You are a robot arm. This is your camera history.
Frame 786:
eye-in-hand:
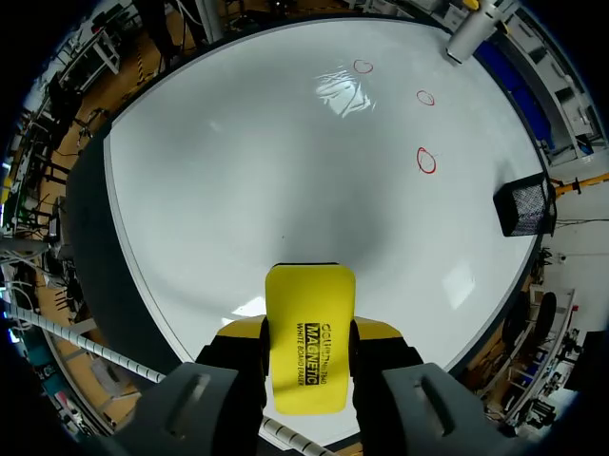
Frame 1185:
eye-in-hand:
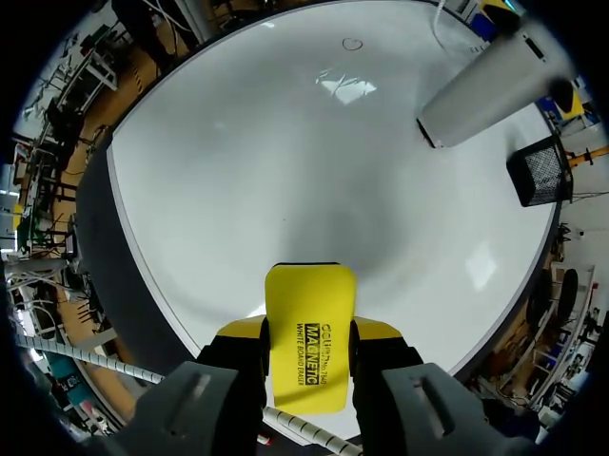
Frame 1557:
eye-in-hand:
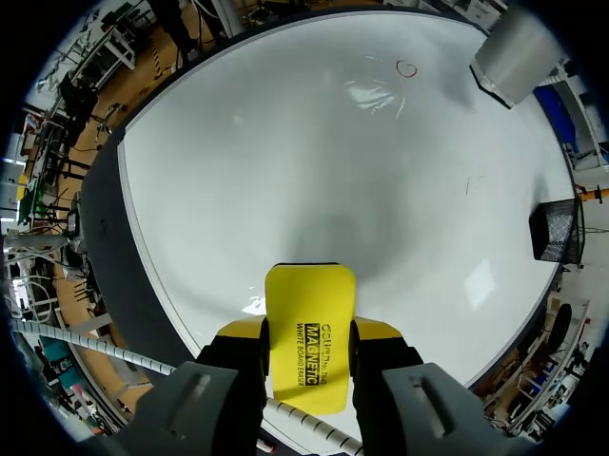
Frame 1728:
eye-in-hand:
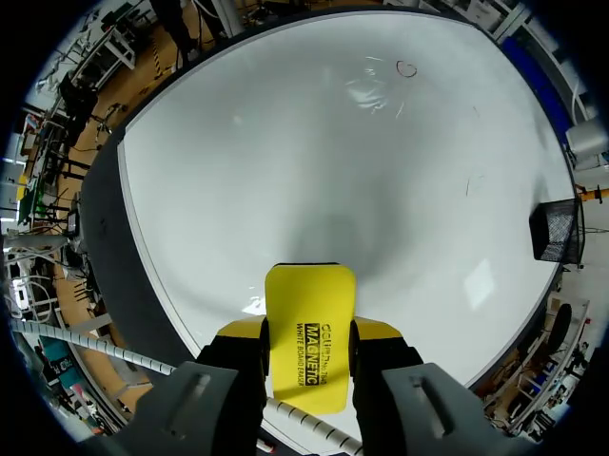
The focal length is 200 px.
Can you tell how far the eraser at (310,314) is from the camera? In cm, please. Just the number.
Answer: 9.4
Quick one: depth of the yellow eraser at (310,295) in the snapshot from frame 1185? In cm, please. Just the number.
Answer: 9.0
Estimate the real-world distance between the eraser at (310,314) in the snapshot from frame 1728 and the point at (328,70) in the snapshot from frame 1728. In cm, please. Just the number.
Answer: 23.1
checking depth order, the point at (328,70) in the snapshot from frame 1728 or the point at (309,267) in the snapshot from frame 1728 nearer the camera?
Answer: point at (309,267) in the snapshot from frame 1728
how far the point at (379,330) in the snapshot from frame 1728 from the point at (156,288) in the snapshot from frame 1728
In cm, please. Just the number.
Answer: 22.1
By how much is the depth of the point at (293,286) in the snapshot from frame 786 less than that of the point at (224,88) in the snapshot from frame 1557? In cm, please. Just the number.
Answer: 7.4
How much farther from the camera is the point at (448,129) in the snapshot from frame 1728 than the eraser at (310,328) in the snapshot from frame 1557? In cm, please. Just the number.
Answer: 6.6
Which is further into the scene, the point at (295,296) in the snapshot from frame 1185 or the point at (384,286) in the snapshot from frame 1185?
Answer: point at (384,286) in the snapshot from frame 1185
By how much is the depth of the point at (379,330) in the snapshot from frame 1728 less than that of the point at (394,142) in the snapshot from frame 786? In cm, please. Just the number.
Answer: 11.3
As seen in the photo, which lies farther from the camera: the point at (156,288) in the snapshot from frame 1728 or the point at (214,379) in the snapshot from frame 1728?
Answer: point at (156,288) in the snapshot from frame 1728
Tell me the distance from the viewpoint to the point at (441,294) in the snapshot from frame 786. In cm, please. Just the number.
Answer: 18.7
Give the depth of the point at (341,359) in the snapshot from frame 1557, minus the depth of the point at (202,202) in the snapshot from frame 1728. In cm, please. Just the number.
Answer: -7.7
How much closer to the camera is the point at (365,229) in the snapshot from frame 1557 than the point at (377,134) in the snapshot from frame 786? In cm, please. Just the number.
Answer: 2.9
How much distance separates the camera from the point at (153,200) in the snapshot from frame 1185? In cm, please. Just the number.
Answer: 17.4
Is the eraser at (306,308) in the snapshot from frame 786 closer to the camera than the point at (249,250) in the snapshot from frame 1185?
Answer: yes
